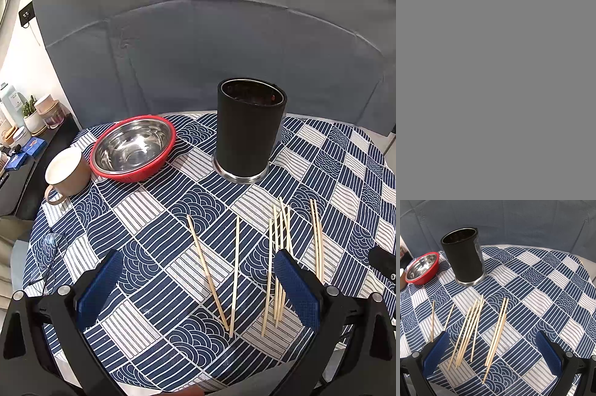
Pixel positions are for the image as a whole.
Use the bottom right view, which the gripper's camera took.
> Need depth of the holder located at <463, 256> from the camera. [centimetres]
25.5
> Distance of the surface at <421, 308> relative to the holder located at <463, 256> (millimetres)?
240
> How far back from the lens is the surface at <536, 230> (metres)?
0.378
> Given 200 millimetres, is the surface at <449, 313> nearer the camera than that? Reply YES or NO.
NO
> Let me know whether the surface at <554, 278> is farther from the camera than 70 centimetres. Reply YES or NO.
NO
